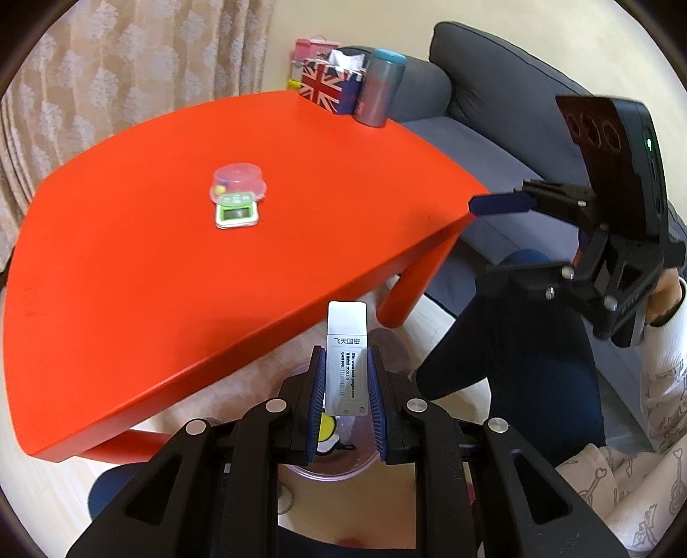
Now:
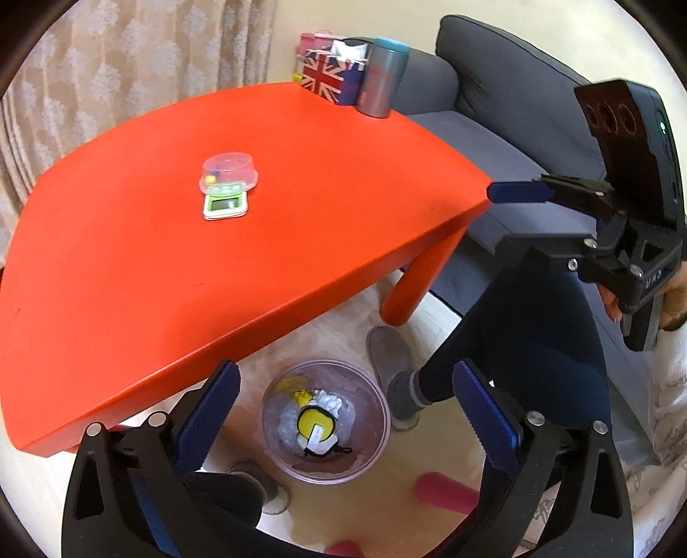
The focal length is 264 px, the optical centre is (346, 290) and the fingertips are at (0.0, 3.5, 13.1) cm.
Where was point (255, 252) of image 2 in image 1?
[267, 260]
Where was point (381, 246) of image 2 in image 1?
[378, 255]
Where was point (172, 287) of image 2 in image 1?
[189, 293]
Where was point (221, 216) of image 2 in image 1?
[233, 226]
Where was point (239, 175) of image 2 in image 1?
[249, 186]
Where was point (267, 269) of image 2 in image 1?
[279, 277]
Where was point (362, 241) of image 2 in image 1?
[364, 250]
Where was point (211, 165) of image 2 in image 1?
[221, 175]
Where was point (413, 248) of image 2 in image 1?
[407, 257]
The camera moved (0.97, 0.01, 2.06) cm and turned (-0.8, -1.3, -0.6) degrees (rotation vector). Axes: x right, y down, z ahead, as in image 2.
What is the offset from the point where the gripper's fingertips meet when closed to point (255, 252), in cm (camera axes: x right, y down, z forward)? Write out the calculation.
Same point in image 1: (267, 260)
Lens distortion: too large to triangulate
Estimated depth ≈ 19.6 cm
Right of the camera ≈ -7.1 cm
Down from the camera ≈ -3.0 cm
Offset = (right, down, depth) - fingertips = (-7.1, -3.0, 19.6) - (0.0, 3.5, 13.1) = (-7.1, -6.5, 6.5) cm
Between the fingers? no
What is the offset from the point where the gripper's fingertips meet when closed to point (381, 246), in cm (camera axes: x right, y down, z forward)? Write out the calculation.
Same point in image 1: (378, 255)
Lens distortion: small
With the camera's turn undone = (378, 255) rotated by (0.8, 1.3, 0.6) degrees = (385, 252)
Shift in y = 252 - 246 = 6 px, too small to triangulate
Estimated depth ≈ 22.6 cm
Right of the camera = (x - centre x) * depth / focal length = (381 - 346) * 22.6 / 264 = 3.0 cm
Down from the camera = (y - centre y) * depth / focal length = (246 - 290) * 22.6 / 264 = -3.8 cm
Offset = (right, down, depth) - fingertips = (3.0, -3.8, 22.6) - (0.0, 3.5, 13.1) = (3.0, -7.3, 9.5) cm
Between the fingers? no
